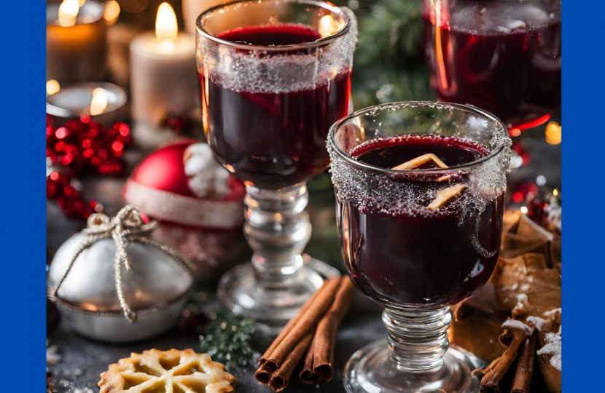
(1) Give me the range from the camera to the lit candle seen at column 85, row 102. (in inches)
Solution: 29.2 inches
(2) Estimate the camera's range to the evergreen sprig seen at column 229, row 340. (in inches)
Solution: 22.2 inches
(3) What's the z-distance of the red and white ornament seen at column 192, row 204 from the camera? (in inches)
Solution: 24.0 inches
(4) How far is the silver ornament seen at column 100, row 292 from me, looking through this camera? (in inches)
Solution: 21.8 inches
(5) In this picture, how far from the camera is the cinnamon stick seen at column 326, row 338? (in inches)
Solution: 21.9 inches
